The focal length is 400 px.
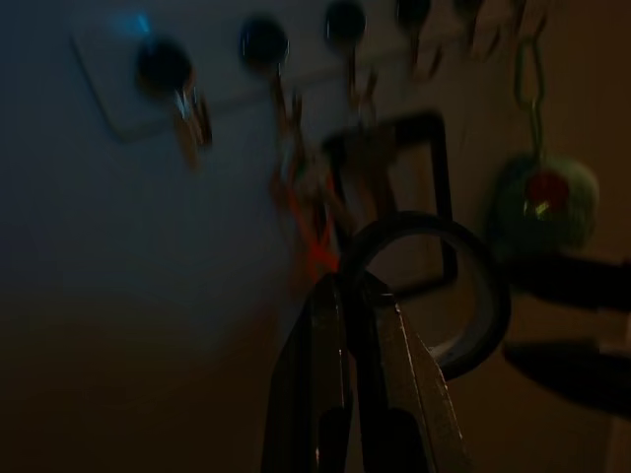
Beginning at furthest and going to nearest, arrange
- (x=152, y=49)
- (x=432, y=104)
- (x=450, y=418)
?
(x=432, y=104)
(x=152, y=49)
(x=450, y=418)

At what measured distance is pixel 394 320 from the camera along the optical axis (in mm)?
83

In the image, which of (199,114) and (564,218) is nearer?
(199,114)

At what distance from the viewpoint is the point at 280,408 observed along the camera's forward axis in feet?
0.224

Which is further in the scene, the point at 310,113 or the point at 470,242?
the point at 310,113

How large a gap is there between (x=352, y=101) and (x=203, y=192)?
85 millimetres

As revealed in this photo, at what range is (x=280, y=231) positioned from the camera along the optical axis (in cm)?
19.3

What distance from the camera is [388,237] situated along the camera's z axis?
0.332 feet

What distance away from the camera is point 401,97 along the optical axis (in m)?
0.205

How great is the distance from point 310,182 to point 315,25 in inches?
2.77

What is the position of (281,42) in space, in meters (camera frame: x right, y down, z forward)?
(-0.015, -0.082, 0.167)

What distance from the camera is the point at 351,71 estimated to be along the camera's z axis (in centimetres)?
18.9

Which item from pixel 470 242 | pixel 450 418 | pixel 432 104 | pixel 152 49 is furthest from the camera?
pixel 432 104

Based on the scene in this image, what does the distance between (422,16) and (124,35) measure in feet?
0.455

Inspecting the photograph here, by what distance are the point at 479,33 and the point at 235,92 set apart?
143mm

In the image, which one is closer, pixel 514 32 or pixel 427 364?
pixel 427 364

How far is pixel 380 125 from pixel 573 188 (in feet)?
0.466

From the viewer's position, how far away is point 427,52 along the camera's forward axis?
20.5cm

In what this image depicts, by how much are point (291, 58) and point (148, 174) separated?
0.080m

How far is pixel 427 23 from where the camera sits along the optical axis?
199 mm

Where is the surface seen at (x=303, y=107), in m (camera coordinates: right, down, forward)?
(-0.006, -0.060, 0.183)

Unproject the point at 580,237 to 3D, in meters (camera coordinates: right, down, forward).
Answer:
(0.177, 0.001, 0.263)

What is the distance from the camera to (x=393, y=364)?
2.89 inches
